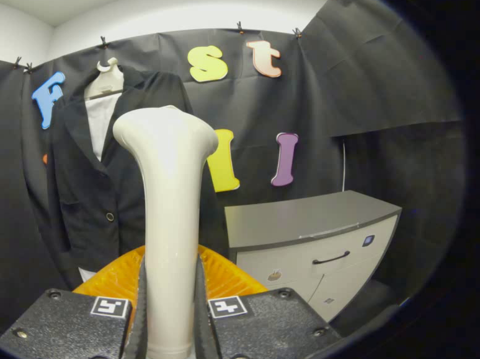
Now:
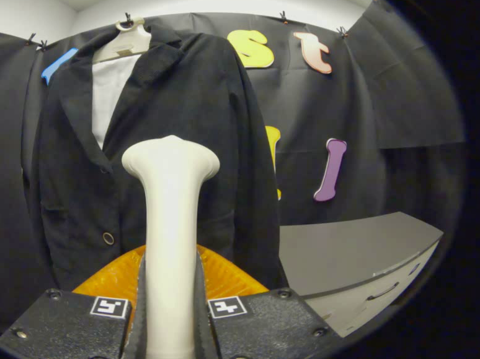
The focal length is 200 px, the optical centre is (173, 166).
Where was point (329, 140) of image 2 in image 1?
[279, 135]
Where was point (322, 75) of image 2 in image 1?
[271, 79]
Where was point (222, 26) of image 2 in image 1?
[184, 44]
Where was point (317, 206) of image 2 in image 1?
[276, 191]
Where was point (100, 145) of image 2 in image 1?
[99, 159]
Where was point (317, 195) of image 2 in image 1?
[274, 181]
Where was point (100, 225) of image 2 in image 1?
[104, 207]
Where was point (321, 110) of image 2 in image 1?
[271, 110]
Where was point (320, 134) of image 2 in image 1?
[270, 130]
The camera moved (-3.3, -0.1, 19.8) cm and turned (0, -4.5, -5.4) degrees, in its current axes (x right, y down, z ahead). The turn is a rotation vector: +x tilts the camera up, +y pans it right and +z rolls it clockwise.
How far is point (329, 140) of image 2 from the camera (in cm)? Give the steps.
Same point in image 1: (279, 135)
Lens distortion: too large to triangulate
Estimated depth ≈ 61.2 cm
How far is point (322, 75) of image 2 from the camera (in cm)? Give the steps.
Same point in image 1: (271, 79)
Lens distortion: too large to triangulate
Estimated depth ≈ 57.9 cm
